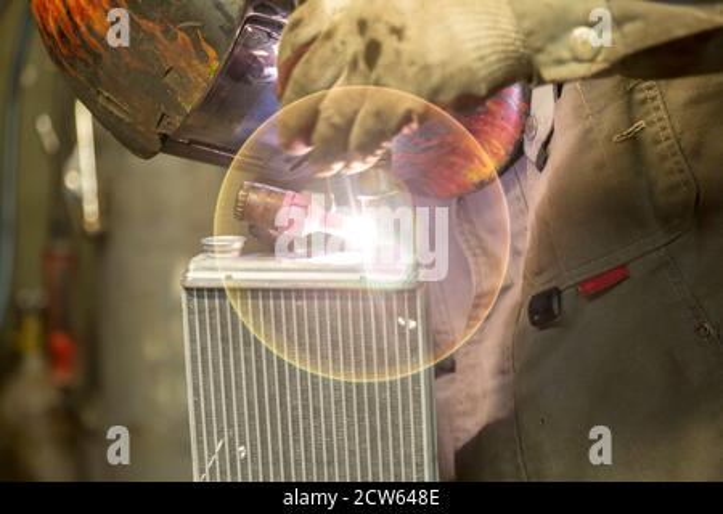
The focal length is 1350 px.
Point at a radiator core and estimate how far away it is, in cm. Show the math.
Location: (296, 399)
Edges: (187, 338), (434, 428)
Span in pixels = sqrt((434 - 187)^2 + (428 - 338)^2) = 263 px
Real span: about 21.0 cm
Depth = focal length * real span / span in pixels = 1350 * 21.0 / 263 = 107.8 cm
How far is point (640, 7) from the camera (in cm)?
90.0
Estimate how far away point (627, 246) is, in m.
1.084
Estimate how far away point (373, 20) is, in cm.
93.5
